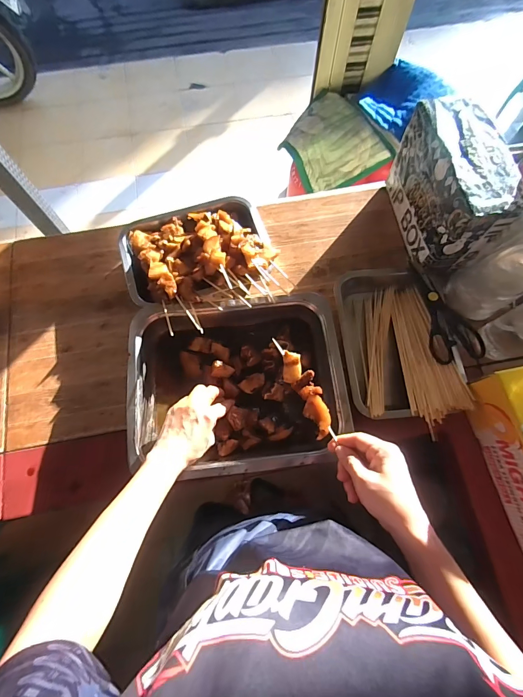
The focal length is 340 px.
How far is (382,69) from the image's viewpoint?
1.298 m

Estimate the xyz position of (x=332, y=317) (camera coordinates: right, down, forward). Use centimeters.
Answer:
(12.0, -5.3, 57.5)

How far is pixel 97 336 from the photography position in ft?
2.008

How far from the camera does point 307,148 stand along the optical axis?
1.199m

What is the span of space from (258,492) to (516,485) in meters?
0.880

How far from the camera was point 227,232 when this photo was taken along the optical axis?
0.610 metres

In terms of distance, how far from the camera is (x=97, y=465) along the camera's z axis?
55.9 cm

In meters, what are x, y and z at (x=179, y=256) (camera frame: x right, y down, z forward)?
(-0.144, -0.161, 0.601)

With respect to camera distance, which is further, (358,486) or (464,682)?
(358,486)

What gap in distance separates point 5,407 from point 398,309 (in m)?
0.701

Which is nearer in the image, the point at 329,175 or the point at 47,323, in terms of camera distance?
the point at 47,323

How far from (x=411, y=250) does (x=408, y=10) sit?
3.555 ft

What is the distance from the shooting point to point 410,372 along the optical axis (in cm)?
55.9

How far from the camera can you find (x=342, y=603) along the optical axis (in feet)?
0.786

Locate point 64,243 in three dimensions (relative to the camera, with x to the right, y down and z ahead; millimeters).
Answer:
(-391, -208, 679)

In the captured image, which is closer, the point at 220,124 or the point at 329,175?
the point at 329,175

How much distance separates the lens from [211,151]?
2.087 meters

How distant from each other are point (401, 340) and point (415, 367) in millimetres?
57

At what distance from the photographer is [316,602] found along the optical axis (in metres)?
0.239

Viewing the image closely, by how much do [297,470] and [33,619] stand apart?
1.079 meters

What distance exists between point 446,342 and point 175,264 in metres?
0.480

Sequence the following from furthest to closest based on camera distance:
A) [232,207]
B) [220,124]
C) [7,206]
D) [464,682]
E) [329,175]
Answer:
[220,124], [7,206], [329,175], [232,207], [464,682]

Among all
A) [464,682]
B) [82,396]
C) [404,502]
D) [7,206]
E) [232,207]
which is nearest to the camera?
[464,682]
